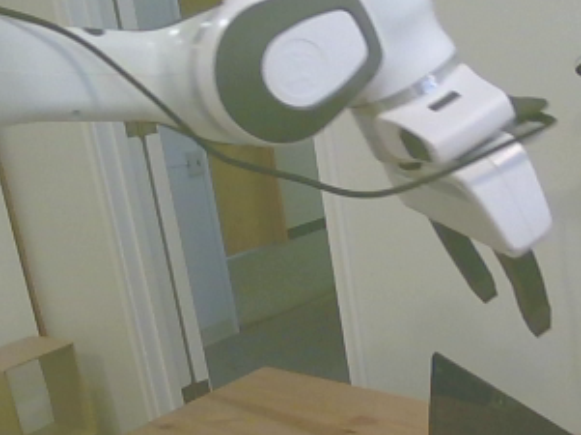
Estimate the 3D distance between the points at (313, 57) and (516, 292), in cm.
23.7
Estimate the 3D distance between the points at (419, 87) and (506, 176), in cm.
8.5
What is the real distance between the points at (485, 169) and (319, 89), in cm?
11.7
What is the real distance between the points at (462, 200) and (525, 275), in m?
0.08
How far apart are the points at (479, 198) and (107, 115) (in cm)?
26.2
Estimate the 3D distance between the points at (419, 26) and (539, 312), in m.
0.23
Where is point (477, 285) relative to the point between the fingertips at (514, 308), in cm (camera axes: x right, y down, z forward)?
-2.7, -1.9, 2.8
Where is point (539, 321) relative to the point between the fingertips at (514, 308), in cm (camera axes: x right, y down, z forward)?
1.2, 0.9, -4.7
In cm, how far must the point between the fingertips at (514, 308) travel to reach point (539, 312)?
5.2
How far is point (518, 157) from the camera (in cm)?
49.7
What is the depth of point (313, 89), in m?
0.46
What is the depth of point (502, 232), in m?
0.50
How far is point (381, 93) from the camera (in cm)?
51.5
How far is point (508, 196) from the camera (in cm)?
49.7
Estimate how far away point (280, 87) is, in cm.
45.3
